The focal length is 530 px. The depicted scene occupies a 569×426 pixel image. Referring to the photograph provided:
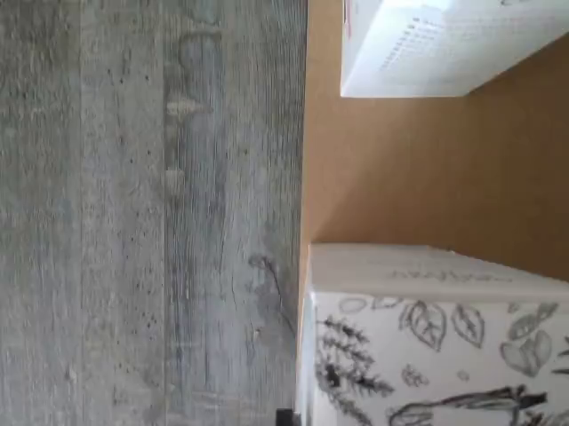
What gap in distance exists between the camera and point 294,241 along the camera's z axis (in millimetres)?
364

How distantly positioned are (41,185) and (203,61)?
13.5 cm

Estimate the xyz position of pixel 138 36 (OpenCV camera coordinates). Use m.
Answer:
(-0.101, -0.122, 0.355)

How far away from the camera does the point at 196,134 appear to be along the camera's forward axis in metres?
0.359

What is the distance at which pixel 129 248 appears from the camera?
36.2cm

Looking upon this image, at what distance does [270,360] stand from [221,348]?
0.035 meters

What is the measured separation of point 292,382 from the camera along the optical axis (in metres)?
0.370

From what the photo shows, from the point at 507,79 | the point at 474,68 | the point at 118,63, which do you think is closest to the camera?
the point at 474,68

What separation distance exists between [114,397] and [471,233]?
0.258 metres

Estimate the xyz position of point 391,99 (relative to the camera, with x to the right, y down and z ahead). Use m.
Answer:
(0.053, -0.066, 0.287)

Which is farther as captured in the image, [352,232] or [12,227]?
[12,227]

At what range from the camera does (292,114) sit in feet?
1.179

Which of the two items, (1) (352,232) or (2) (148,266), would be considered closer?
(1) (352,232)

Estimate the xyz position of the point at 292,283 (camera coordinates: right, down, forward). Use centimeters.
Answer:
(0.0, 4.2, 36.6)

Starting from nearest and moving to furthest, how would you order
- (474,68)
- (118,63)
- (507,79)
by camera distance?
1. (474,68)
2. (507,79)
3. (118,63)

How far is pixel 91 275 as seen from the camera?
0.363 m

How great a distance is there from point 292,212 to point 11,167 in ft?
0.621

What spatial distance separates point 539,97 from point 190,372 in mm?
274

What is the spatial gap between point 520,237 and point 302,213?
117mm

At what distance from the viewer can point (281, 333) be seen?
1.207 ft

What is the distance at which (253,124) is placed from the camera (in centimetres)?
35.9

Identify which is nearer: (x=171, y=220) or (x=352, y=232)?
(x=352, y=232)

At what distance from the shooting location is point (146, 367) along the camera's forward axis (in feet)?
1.204
